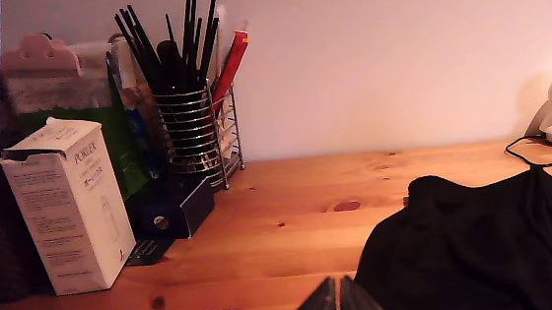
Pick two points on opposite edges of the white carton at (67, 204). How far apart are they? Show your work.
Actual size ≈ 17.0 cm
Opposite edges: (45, 125), (93, 290)
Size in the image = √((93 - 45)² + (290 - 125)²) = 172 px
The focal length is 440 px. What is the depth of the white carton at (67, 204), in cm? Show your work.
Depth = focal length · actual size / size in the image = 440 · 17.0 / 172 = 43.5 cm
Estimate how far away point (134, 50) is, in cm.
57.2
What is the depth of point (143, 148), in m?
0.61
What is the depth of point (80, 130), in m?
0.44
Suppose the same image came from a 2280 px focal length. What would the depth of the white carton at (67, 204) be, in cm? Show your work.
Depth = focal length · actual size / size in the image = 2280 · 17.0 / 172 = 225.3 cm
